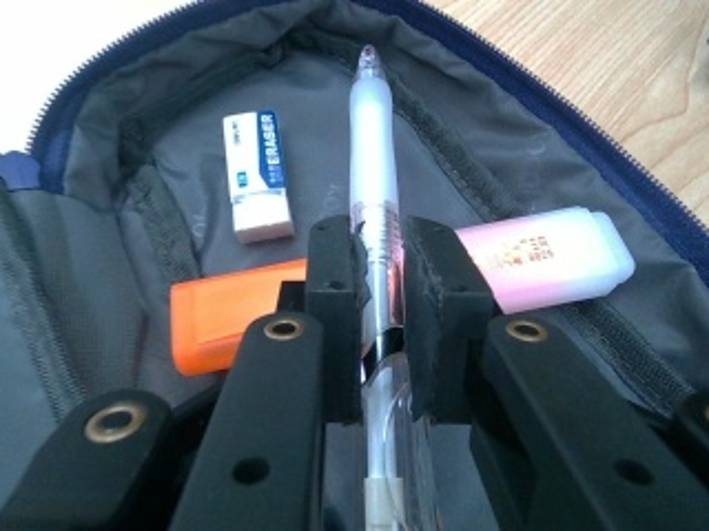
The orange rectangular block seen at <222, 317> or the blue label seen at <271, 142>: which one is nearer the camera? orange rectangular block
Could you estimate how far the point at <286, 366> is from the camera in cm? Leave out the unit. 7
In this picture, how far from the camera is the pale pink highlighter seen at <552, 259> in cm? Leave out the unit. 12
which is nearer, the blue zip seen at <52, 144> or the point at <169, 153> blue zip seen at <52, 144>
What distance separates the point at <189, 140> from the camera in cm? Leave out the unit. 17
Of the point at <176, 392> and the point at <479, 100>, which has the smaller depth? point at <176, 392>
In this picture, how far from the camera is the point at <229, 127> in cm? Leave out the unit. 16
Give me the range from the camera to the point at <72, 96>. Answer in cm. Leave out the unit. 14
